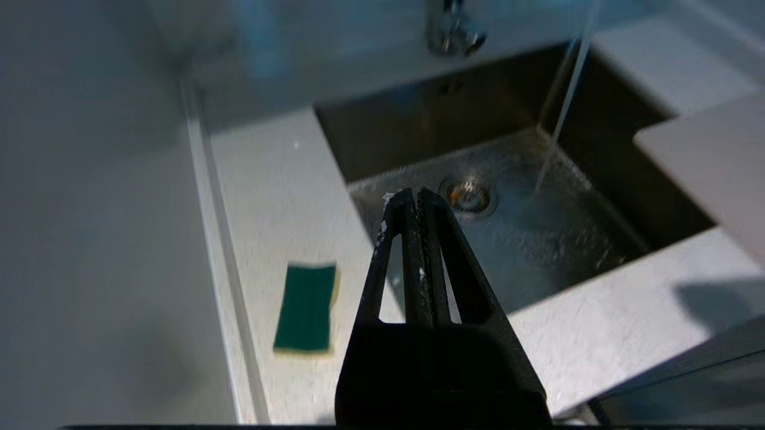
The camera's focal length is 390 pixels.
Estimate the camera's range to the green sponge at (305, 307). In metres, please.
Looks like 0.433 m.
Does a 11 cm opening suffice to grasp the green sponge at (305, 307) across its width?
yes
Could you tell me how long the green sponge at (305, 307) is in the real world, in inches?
Looks like 4.1 in.
